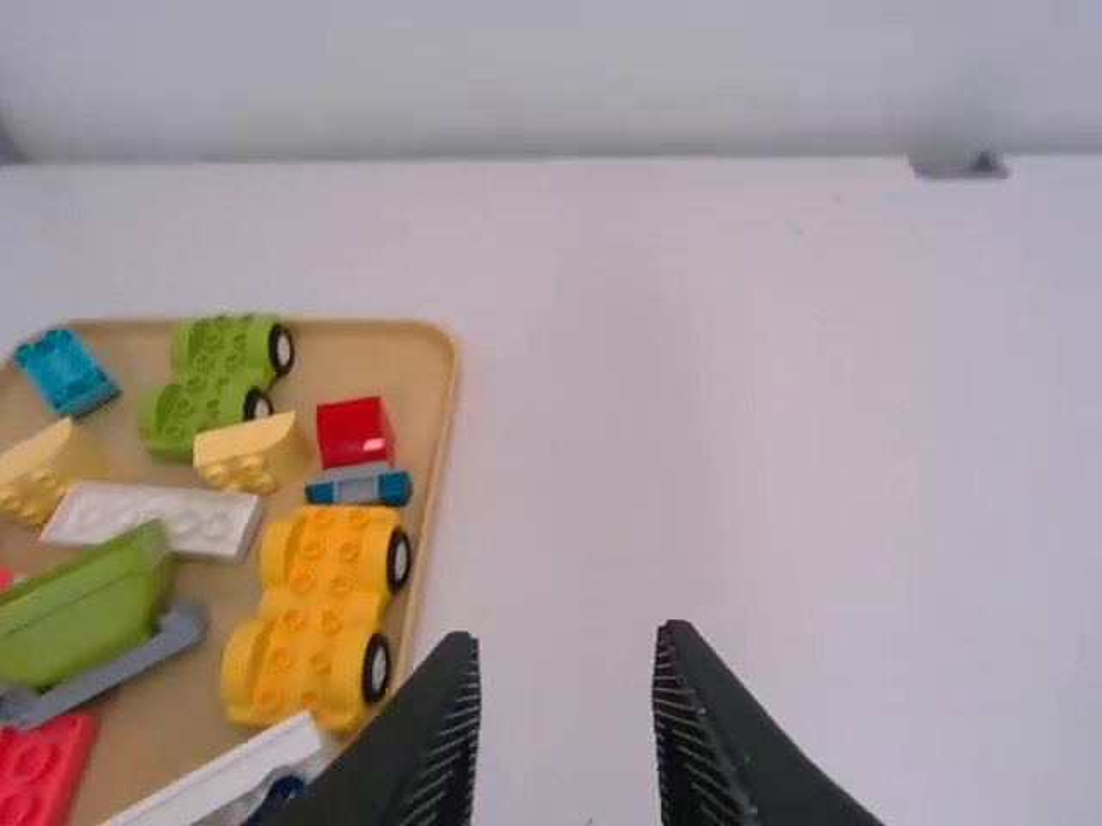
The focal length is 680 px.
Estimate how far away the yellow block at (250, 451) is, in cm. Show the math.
Actual span ≈ 3.7 cm
Opposite edges: (243, 422), (261, 493)
Span in pixels = √((261 − 243)² + (493 − 422)²) = 73 px
Distance from the camera = focal length × actual span / span in pixels = 680 × 3.7 / 73 = 34.5 cm
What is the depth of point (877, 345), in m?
0.39
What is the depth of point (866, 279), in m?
0.42
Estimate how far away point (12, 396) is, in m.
0.38
